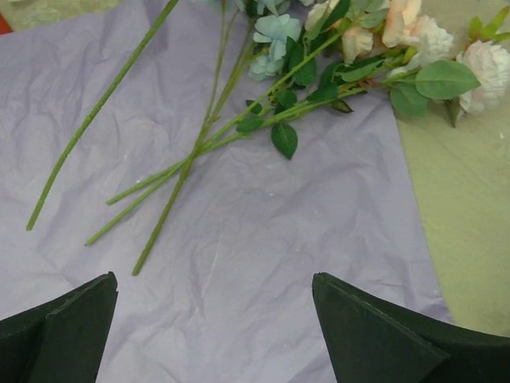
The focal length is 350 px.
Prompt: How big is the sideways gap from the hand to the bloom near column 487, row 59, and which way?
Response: Right by 24.8 centimetres.

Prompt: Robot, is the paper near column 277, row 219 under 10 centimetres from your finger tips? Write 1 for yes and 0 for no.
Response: 0

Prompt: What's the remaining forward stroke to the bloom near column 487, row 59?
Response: 22.5 centimetres.

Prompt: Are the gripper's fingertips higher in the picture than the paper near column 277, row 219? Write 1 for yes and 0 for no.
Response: 0.

